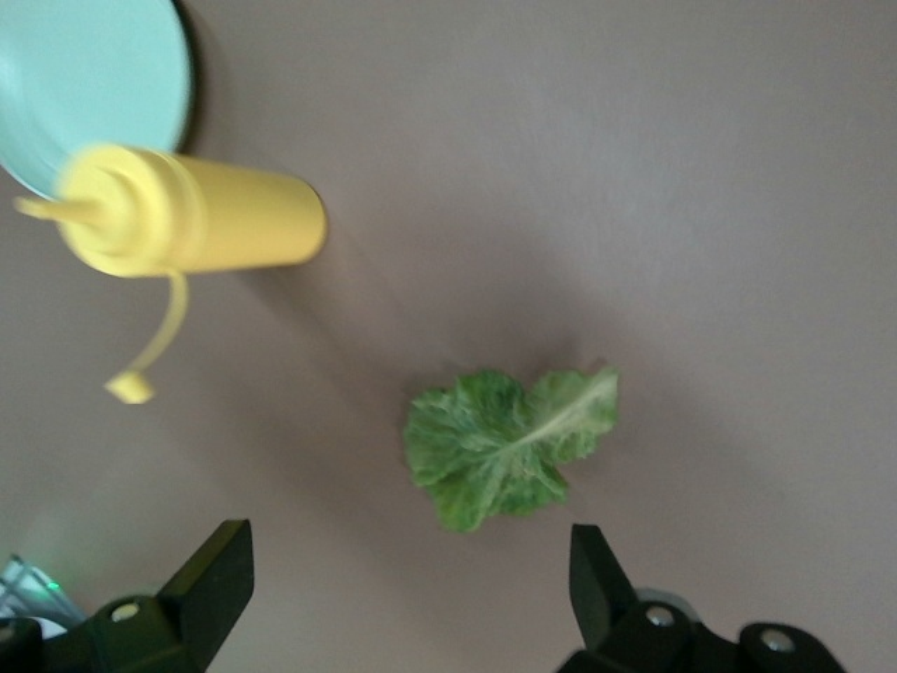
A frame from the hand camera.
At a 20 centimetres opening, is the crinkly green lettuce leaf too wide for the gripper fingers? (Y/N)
N
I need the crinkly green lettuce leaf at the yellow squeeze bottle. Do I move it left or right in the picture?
Left
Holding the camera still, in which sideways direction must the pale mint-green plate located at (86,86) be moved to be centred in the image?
Right
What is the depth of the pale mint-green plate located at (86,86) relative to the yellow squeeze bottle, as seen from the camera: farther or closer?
Farther
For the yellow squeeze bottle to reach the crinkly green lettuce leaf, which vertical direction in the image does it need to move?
Down
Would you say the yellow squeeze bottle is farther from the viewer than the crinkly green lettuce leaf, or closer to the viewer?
Closer
